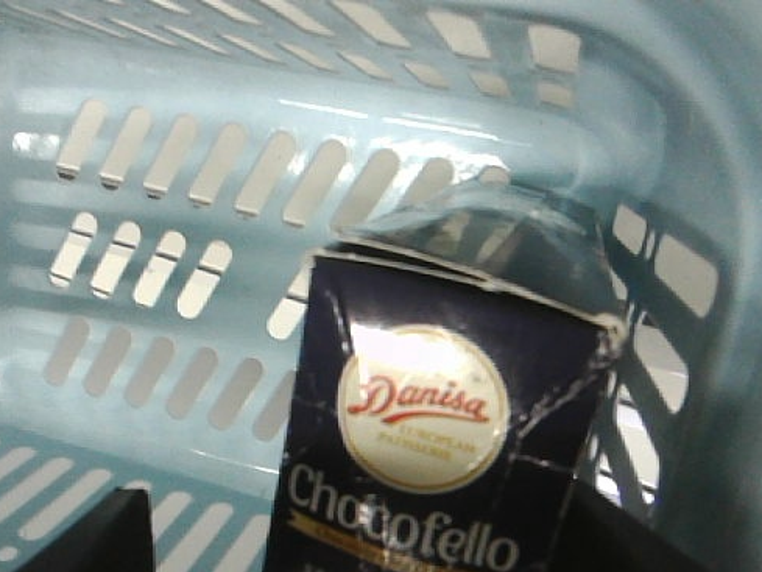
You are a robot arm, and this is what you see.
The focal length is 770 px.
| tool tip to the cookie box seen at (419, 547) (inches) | 1 |
